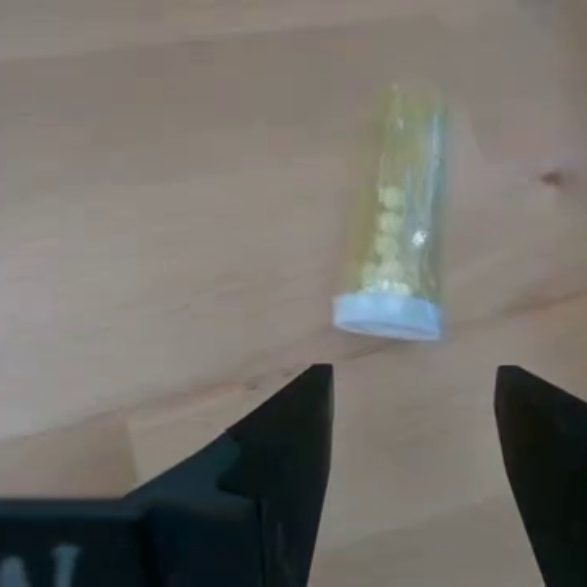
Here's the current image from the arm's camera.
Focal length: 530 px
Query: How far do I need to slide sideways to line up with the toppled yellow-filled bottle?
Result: 4 mm left
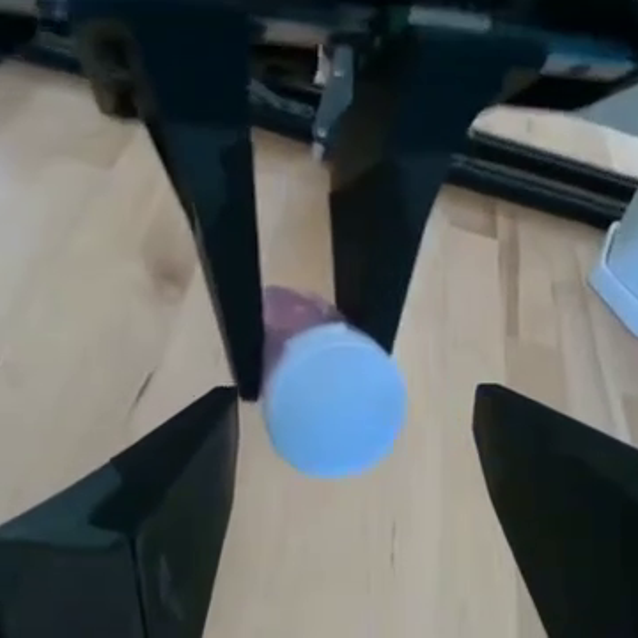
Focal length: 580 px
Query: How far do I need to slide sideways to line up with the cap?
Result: 6 mm left
